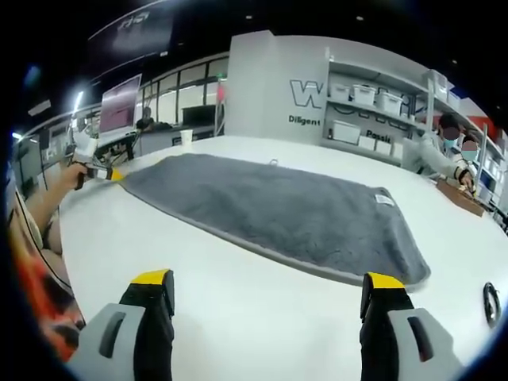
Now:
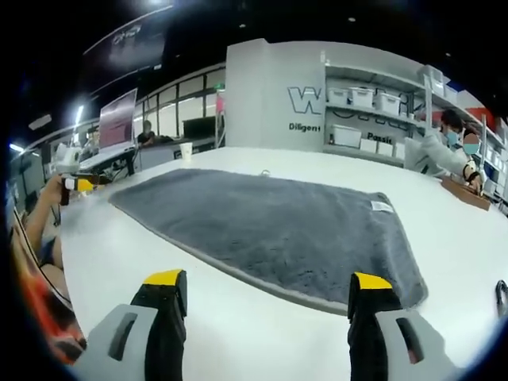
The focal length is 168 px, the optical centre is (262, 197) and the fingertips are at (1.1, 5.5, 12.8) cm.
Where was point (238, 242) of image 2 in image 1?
[251, 224]
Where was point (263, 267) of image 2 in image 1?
[277, 249]
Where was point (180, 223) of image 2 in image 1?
[191, 205]
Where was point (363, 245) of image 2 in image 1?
[373, 231]
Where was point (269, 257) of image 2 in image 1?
[282, 239]
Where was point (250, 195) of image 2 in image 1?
[260, 182]
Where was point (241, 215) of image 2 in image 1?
[251, 200]
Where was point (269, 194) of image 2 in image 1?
[279, 182]
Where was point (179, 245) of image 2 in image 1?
[196, 224]
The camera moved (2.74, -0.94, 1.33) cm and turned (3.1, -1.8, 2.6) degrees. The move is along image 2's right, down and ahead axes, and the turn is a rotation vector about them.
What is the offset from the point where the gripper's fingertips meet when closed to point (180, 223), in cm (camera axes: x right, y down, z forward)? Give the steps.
In image 1: (191, 205)
Lens distortion: too large to triangulate
Depth by eye ≈ 25.6 cm
Right of the camera ≈ -13.8 cm
Down from the camera ≈ 4.3 cm
From the fingertips = (right, down, depth) − fingertips = (-13.8, 4.3, 25.6) − (1.1, 5.5, 12.8) = (-14.9, -1.2, 12.8) cm
Between the fingers? no
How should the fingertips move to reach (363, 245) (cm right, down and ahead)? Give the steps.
In image 1: (373, 231)
Lens distortion: too large to triangulate
Depth by eye ≈ 20.1 cm
Right of the camera ≈ 14.2 cm
Down from the camera ≈ 6.8 cm
From the fingertips = (right, down, depth) − fingertips = (14.2, 6.8, 20.1) − (1.1, 5.5, 12.8) = (13.1, 1.3, 7.3) cm
Between the fingers? no
